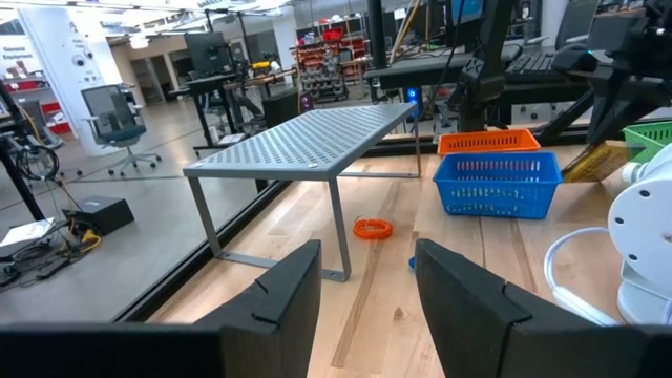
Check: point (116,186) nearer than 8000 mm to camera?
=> yep
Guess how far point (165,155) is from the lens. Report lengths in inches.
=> 184.2
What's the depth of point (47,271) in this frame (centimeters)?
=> 226.4
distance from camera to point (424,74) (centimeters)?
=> 107.2
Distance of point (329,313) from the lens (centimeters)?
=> 34.4
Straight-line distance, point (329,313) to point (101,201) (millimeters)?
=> 3263
